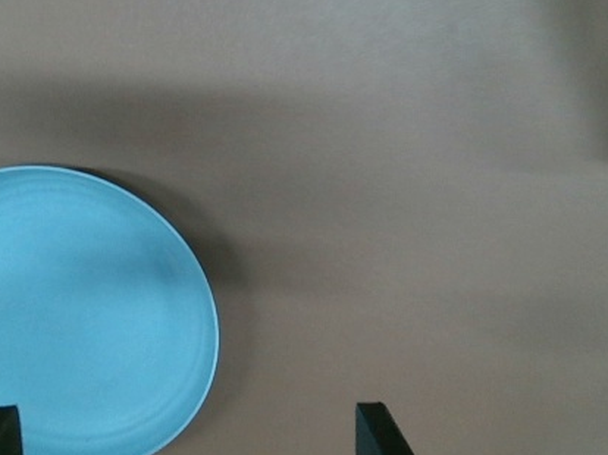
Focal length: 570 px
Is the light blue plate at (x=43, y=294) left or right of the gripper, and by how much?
Just about 0.101 meters to the left.

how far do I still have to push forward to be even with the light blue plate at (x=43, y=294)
It's 0.186 meters.

